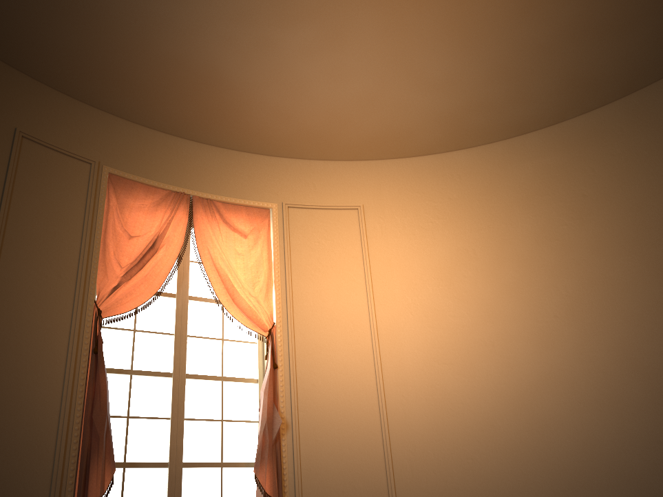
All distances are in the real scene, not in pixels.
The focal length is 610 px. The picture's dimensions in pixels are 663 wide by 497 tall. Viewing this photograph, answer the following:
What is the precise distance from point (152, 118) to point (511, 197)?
119 inches

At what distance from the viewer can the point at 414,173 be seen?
18.1ft

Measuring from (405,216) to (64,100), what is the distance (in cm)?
280

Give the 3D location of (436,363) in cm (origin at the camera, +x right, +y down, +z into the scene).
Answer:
(81, 89, 466)

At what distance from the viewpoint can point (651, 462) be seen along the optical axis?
3952 millimetres

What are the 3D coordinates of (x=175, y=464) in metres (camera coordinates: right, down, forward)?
(-1.05, 1.45, 4.11)

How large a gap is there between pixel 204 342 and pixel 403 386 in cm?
154

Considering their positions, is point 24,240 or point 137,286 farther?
point 137,286

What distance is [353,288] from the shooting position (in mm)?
4959

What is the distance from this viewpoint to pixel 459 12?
419 cm

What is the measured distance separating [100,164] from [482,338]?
10.4 feet

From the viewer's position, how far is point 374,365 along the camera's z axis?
4.66 meters

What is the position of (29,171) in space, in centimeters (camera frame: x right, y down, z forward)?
(-201, -51, 418)

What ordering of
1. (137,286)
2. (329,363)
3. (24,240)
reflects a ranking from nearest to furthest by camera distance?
(24,240) < (137,286) < (329,363)

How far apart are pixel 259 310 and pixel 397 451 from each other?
1.47m

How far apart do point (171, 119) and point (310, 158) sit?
124cm

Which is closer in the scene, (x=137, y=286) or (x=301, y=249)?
(x=137, y=286)

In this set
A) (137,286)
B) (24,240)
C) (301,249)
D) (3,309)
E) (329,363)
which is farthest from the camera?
(301,249)

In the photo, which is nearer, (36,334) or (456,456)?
(36,334)

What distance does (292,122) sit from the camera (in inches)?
200

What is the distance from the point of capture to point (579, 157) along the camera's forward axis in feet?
16.7

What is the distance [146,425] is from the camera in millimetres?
4155

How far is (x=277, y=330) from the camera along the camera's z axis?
4.66 m
